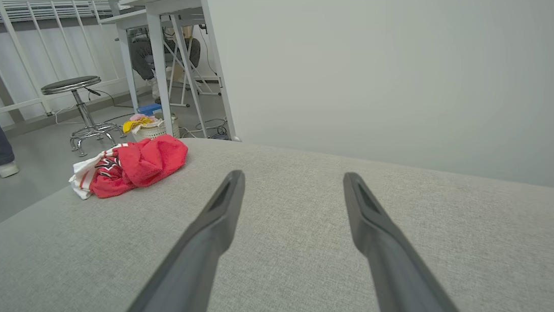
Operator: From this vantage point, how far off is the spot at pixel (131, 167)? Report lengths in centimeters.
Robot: 40.0
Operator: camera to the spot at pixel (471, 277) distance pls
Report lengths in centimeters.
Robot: 21.2
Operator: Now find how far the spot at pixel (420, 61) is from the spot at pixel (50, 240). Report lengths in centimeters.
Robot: 71.8
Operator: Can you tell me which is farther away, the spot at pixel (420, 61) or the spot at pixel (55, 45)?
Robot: spot at pixel (55, 45)
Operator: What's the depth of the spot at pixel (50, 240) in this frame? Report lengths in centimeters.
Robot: 34.7
